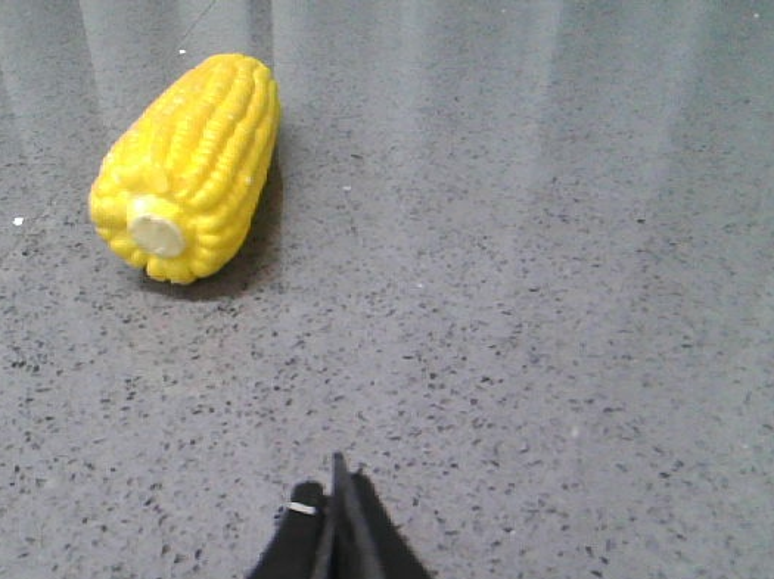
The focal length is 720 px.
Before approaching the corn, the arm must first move 0.04 meters left and 0.04 meters up.
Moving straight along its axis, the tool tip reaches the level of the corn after 0.13 meters.
